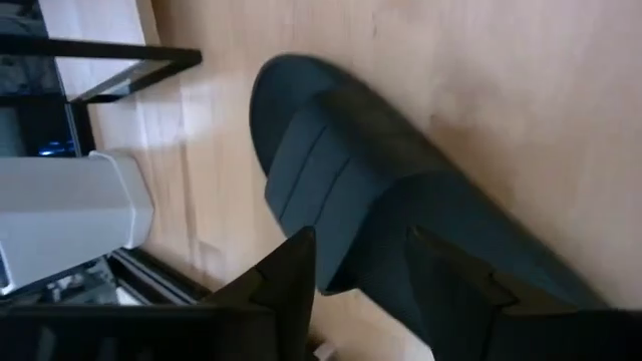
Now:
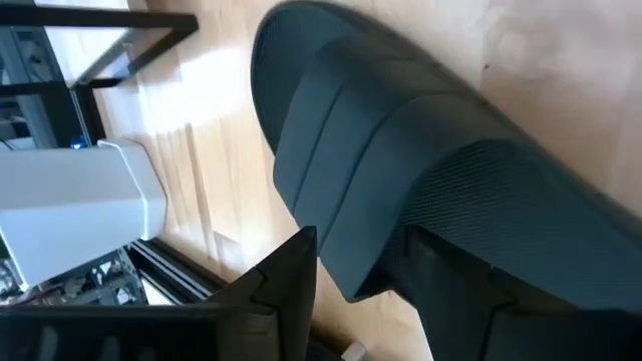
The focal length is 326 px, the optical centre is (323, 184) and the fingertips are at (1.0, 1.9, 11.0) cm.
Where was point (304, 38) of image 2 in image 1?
[296, 85]
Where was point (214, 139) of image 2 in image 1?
[207, 157]
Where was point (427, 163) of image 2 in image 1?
[386, 187]
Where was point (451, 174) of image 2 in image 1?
[404, 197]
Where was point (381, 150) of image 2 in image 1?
[352, 176]
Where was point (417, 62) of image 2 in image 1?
[382, 111]
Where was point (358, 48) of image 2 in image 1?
[337, 99]
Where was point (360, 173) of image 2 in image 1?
[334, 194]
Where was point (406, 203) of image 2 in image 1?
[369, 216]
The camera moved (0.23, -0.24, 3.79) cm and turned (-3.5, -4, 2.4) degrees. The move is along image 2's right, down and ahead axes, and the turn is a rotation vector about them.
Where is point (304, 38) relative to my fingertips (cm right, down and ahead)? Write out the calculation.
Same point in image 1: (296, 85)
Lens distortion: small
With the camera's turn undone = (296, 85) rotated by (3.5, 4, -2.4) degrees = (314, 64)
Shift in y = 64 - 38 = 26 px
Pixels from centre = 64 - 184 = -120 px
Depth = (focal length * move down - pixels from centre * move ahead) / shift = (326 * (-0.24) - (-120) * 3.79) / 26 = (-78.24 - (-454.8)) / 26 = 376.56 / 26 = 14.5 cm
Right of the camera = (x - centre x) * depth / focal length = (304 - 323) * 14.5 / 326 = -0.8 cm
Down from the camera = (y - centre y) * depth / focal length = (38 - 184) * 14.5 / 326 = -6.5 cm
Offset = (right, down, depth) - fingertips = (-0.8, -6.5, 14.5) - (1.0, 1.9, 11.0) = (-1.8, -8.4, 3.5) cm
Is that point where the fingertips would close? no
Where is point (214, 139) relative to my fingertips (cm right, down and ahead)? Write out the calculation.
Same point in image 1: (207, 157)
Lens distortion: small
With the camera's turn undone = (207, 157) rotated by (3.5, 4, -2.4) degrees = (230, 142)
Shift in x = 230 - 214 = 16 px
Pixels from centre = 230 - 323 = -93 px
Depth = (focal length * move right - pixels from centre * move ahead) / shift = (326 * 0.23 - (-93) * 3.79) / 16 = (74.98 - (-352.47)) / 16 = 427.45 / 16 = 26.7 cm
Right of the camera = (x - centre x) * depth / focal length = (214 - 323) * 26.7 / 326 = -8.9 cm
Down from the camera = (y - centre y) * depth / focal length = (139 - 184) * 26.7 / 326 = -3.7 cm
Offset = (right, down, depth) - fingertips = (-8.9, -3.7, 26.7) - (1.0, 1.9, 11.0) = (-9.9, -5.6, 15.7) cm
Is that point where the fingertips would close? no
